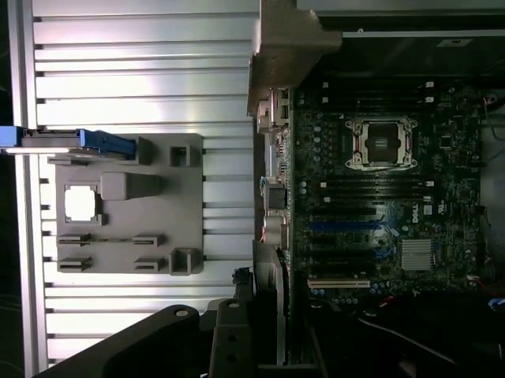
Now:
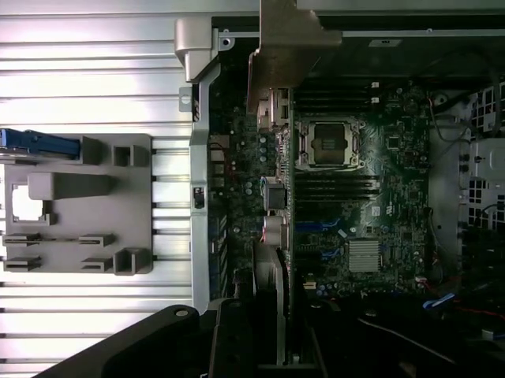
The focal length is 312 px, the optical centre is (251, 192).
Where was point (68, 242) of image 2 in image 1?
[121, 242]
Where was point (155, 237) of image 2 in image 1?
[206, 237]
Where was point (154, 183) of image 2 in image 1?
[204, 183]
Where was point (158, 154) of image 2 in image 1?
[211, 154]
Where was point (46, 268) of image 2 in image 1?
[97, 268]
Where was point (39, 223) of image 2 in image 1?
[91, 223]
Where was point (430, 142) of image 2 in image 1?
[482, 141]
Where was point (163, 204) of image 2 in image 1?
[215, 204]
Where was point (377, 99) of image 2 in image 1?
[432, 99]
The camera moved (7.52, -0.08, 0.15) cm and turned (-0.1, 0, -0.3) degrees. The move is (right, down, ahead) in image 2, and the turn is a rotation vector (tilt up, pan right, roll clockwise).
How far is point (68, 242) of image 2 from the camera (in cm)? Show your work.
Match in image 1: (121, 242)
Lens distortion: small
With the camera's turn undone = (121, 242) rotated by (0.1, 0, 0.3) degrees = (121, 241)
Disparity in x = 121 - 68 = 53 px
Pixels from centre = 121 - 251 = -130 px
Depth = (focal length · move right - pixels from centre · move ahead) / disparity = (312 · 7.52 - (-130) · 0.15) / 53 = (2346.24 - (-19.5)) / 53 = 2365.74 / 53 = 44.6 cm
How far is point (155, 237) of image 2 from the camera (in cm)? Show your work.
Match in image 1: (206, 237)
Lens distortion: small
With the camera's turn undone = (206, 237) rotated by (0.1, 0, 0.3) degrees = (206, 236)
Disparity in x = 206 - 155 = 51 px
Pixels from centre = 206 - 251 = -45 px
Depth = (focal length · move right - pixels from centre · move ahead) / disparity = (312 · 7.52 - (-45) · 0.15) / 51 = (2346.24 - (-6.75)) / 51 = 2352.99 / 51 = 46.1 cm
